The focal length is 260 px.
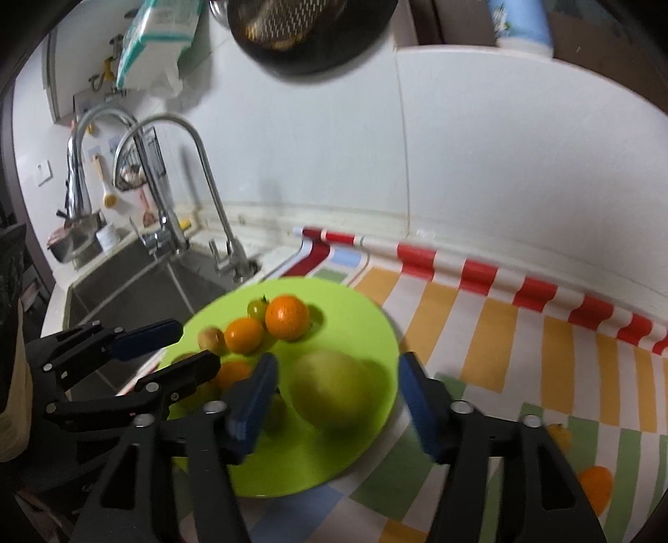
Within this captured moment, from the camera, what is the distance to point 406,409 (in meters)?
0.167

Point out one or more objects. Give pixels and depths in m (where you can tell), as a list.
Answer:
- small tan fruit (211,339): 0.213 m
- orange fruit (595,487)
- pomelo (332,386): 0.131 m

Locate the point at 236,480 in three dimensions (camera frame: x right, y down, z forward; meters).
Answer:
(-0.065, 0.124, 0.122)

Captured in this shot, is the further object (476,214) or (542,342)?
(476,214)

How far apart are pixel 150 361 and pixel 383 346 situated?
0.846 ft

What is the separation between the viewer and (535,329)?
0.636 feet

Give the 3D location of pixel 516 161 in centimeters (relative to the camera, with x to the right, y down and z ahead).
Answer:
(15.9, -11.3, 16.8)

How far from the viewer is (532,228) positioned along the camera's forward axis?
193 mm

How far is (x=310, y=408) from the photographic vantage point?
13.0 cm

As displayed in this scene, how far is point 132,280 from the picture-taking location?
0.460 m

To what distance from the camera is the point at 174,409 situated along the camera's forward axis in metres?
0.164

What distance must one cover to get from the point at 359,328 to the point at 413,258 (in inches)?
4.13

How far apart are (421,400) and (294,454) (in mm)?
104

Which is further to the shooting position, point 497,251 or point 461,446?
point 497,251

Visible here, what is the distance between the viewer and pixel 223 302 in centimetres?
26.9

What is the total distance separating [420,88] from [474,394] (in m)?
0.266

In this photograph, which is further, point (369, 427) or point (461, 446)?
point (369, 427)

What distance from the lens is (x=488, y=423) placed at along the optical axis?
0.228 feet
